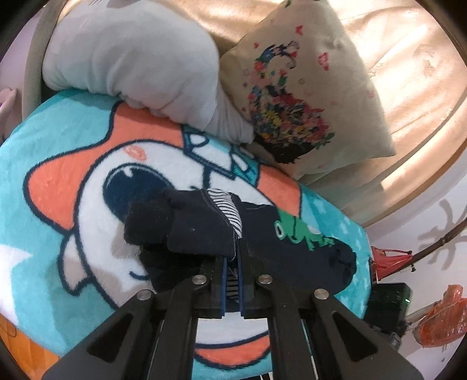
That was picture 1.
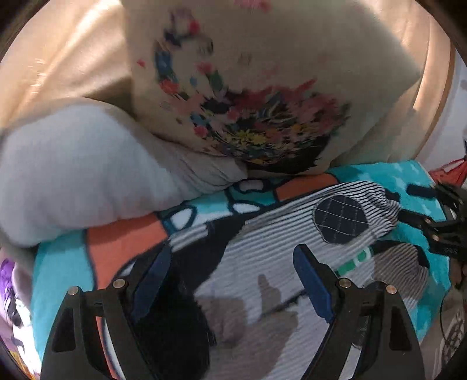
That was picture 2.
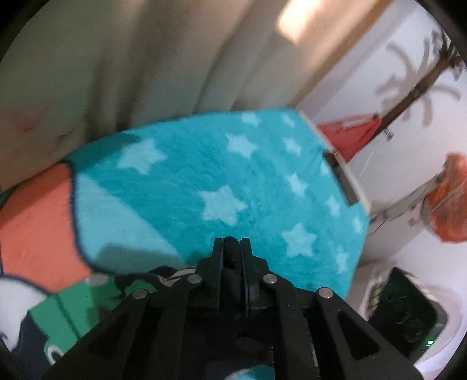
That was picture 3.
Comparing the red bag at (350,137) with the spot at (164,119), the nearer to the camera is the spot at (164,119).
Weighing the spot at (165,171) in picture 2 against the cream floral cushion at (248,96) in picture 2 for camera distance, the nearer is the cream floral cushion at (248,96) in picture 2.
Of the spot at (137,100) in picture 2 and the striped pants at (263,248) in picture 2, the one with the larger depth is the striped pants at (263,248) in picture 2.
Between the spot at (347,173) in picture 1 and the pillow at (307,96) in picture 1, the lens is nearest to the pillow at (307,96) in picture 1.
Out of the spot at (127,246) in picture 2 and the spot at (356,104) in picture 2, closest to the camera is the spot at (356,104) in picture 2.
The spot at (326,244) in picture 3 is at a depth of 27 cm.
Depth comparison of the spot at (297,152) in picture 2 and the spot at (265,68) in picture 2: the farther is the spot at (297,152) in picture 2.
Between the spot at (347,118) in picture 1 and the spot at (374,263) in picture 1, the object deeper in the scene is the spot at (374,263) in picture 1.
